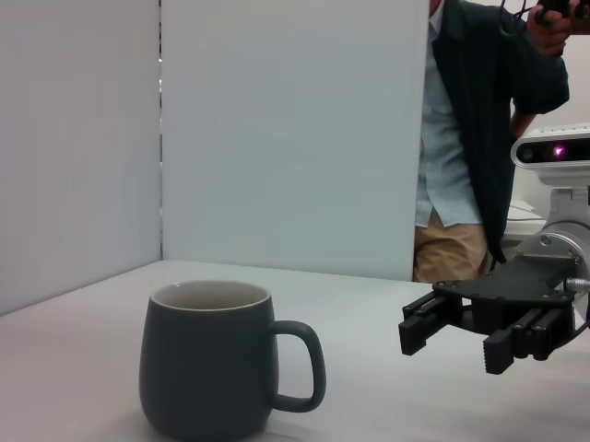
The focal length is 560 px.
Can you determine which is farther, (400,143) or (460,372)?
(400,143)

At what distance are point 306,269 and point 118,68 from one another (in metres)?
0.379

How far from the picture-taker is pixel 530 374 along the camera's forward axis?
48.6 centimetres

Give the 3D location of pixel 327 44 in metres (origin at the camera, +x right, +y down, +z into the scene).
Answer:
(0.052, -0.242, 0.762)

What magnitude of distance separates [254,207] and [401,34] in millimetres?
313

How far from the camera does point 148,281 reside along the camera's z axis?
0.754 meters

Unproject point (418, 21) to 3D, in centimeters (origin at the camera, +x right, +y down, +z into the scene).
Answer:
(16.6, -25.8, 72.3)

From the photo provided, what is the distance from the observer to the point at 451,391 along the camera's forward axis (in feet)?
1.477

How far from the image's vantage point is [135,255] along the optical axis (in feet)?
2.672

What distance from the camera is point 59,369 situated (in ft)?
1.549

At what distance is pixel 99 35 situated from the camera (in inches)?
27.80

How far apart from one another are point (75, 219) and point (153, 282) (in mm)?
130

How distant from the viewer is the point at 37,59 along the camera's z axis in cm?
61.3

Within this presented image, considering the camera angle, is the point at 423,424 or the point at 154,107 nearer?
the point at 423,424

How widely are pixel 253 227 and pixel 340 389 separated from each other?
0.421 m

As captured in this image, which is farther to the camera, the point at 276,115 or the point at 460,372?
the point at 276,115

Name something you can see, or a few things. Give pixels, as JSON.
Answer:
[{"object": "person", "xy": [479, 138]}]

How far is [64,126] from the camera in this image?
0.659 meters
